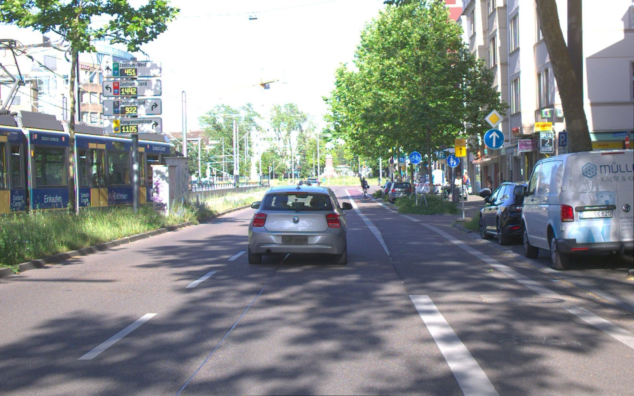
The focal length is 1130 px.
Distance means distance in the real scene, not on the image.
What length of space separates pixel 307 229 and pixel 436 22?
119 ft

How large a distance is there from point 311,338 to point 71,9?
19429 millimetres

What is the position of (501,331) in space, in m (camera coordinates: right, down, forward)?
(1.88, 1.38, 11.40)

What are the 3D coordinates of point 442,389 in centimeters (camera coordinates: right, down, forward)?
(93, 141, 823)

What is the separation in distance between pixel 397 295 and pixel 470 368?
5754 mm

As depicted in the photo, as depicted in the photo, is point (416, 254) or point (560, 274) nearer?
point (560, 274)

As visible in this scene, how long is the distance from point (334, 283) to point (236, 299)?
8.04 ft

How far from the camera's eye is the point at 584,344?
10.6 metres

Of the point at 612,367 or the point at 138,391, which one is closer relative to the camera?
the point at 138,391

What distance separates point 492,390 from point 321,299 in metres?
6.21

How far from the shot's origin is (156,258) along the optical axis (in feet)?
68.5

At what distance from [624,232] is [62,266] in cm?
931

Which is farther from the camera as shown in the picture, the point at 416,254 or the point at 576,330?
the point at 416,254

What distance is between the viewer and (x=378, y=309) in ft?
44.1

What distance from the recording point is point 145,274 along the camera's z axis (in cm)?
1792

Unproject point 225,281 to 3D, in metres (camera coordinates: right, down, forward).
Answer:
(-1.31, 1.27, 16.59)

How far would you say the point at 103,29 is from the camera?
2816 cm

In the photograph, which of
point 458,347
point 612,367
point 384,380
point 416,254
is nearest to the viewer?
point 384,380

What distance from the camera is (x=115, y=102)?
114ft

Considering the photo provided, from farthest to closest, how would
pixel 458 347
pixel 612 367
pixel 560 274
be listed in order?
pixel 560 274 → pixel 458 347 → pixel 612 367

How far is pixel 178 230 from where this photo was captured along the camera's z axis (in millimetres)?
31397

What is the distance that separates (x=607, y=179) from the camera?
715 inches

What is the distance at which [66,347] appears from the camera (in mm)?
10166
